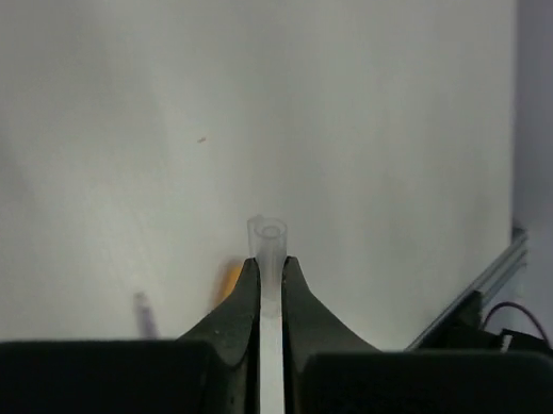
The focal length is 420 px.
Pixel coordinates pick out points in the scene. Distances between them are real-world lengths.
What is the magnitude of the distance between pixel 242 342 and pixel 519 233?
84.3 cm

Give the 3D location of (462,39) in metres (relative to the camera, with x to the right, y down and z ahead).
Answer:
(0.234, -0.210, 0.525)

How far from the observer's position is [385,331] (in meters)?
0.510

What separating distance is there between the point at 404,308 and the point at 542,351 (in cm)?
17.5

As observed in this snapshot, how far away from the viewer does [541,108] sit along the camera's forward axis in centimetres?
69.0

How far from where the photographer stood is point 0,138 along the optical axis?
22.0cm

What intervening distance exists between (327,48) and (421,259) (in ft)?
1.000

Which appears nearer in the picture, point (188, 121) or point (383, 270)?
point (188, 121)

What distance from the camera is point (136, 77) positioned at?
0.864 feet

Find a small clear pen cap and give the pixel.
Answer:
(270, 239)

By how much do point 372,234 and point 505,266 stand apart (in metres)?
0.420

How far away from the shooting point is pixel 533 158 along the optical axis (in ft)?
2.388

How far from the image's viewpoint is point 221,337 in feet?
0.260

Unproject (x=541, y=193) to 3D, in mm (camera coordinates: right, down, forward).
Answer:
(471, -25, 738)

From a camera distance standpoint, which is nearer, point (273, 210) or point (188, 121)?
point (188, 121)

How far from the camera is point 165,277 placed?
0.298m

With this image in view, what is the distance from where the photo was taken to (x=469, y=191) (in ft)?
1.983

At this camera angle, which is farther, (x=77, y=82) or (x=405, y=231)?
(x=405, y=231)
